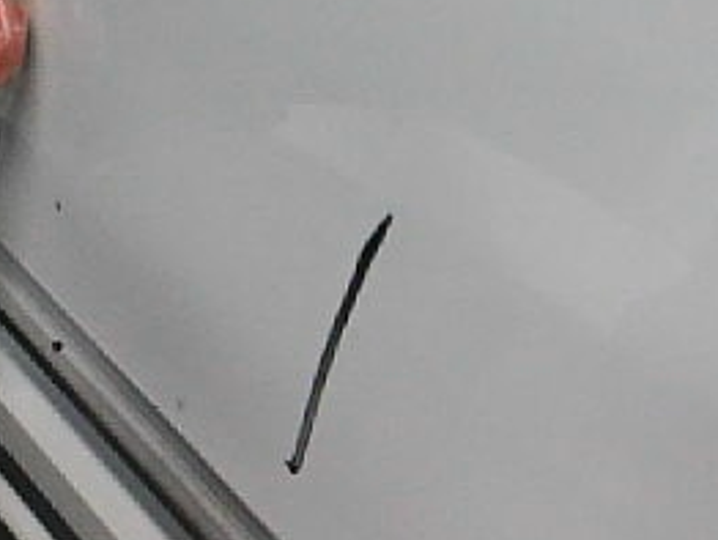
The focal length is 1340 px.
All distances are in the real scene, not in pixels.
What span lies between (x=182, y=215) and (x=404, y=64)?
0.10 m

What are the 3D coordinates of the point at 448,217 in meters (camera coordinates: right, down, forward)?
(0.019, -0.011, 0.290)

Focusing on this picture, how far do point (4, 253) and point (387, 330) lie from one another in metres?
0.18

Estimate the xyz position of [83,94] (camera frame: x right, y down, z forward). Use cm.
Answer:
(-7.7, -4.9, 38.9)

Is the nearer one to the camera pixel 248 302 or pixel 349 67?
pixel 349 67

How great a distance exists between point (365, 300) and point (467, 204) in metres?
0.04

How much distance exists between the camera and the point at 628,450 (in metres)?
0.27

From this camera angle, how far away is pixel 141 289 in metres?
0.39

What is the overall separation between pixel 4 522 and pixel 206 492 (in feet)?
0.51

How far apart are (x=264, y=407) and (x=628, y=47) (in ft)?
0.51

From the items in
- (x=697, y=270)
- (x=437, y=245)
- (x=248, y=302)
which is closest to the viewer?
(x=697, y=270)

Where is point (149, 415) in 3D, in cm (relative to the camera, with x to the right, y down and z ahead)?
(-6.2, 4.3, 40.4)

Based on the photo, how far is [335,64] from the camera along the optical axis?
0.30 metres

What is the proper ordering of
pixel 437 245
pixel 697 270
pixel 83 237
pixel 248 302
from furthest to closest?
pixel 83 237 → pixel 248 302 → pixel 437 245 → pixel 697 270

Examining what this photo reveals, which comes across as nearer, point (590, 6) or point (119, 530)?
point (590, 6)

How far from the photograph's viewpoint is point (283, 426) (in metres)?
0.35

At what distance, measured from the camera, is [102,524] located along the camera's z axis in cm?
43.5

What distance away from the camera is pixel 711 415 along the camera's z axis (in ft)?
0.82

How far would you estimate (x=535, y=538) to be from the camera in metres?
0.29

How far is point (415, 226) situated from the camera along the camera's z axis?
0.30m

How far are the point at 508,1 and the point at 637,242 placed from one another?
54mm

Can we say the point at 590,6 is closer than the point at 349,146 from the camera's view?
Yes

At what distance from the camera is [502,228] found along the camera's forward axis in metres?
0.28
